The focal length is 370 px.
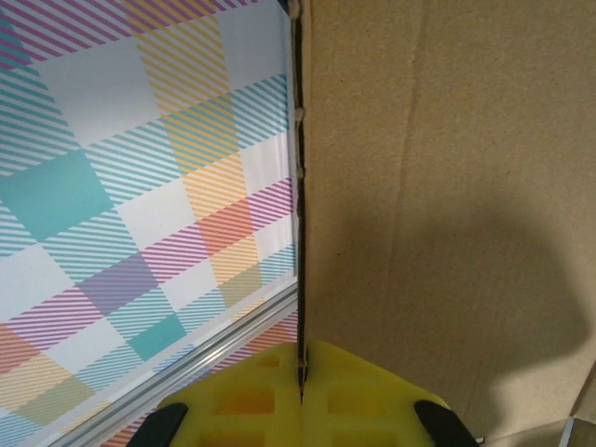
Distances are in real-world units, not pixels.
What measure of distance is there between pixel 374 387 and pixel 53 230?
1.453 feet

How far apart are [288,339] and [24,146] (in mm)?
604

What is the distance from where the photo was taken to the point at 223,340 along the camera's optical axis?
76.8cm

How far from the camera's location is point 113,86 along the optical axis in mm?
354

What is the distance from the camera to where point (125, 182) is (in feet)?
1.398

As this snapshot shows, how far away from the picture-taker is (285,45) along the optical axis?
1.455 feet

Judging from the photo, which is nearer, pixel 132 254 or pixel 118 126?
pixel 118 126

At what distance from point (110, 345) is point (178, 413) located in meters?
0.615

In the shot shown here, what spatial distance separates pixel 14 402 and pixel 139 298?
0.737 ft

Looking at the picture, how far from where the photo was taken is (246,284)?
72.1cm

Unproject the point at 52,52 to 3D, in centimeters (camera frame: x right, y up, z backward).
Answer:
(-20.6, 14.7, -30.9)

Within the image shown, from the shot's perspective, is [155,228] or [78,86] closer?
[78,86]

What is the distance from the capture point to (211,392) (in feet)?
0.220

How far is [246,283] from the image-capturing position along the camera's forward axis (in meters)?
0.718

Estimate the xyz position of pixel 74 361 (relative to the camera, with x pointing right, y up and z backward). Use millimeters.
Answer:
(-336, -210, -555)

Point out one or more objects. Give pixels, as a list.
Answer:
- panel [447, 186]

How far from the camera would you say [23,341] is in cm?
47.4

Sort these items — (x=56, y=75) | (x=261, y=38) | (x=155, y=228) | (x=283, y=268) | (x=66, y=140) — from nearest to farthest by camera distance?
1. (x=56, y=75)
2. (x=66, y=140)
3. (x=261, y=38)
4. (x=155, y=228)
5. (x=283, y=268)
